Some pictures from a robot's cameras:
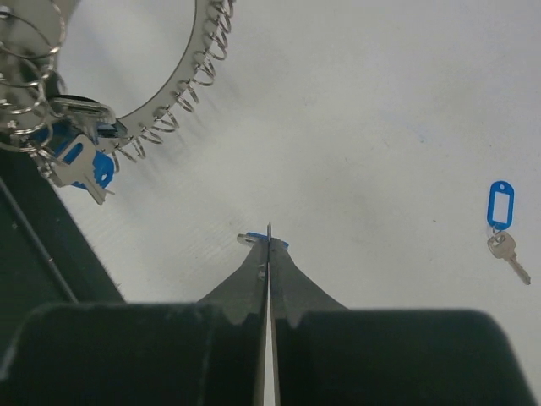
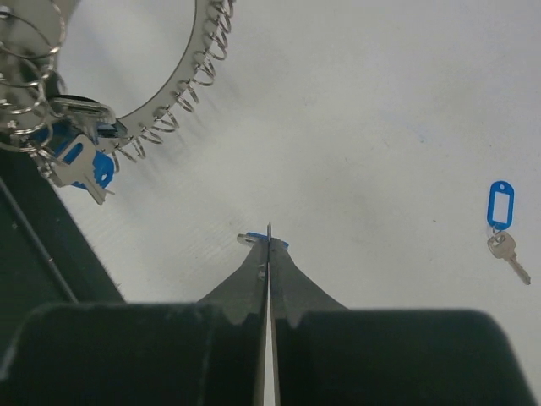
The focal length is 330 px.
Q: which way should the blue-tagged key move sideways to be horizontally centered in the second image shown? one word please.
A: left
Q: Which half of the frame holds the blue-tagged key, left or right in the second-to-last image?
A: right
